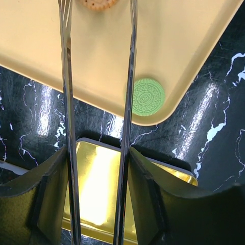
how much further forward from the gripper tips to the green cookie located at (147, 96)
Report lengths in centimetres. I'd say 8.8 centimetres.
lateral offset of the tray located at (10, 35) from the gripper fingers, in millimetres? Something like 97 millimetres to the left.
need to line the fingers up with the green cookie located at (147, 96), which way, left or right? Going by the photo, right.
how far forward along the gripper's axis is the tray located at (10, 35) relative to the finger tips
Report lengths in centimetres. Looks like 13.9 centimetres.
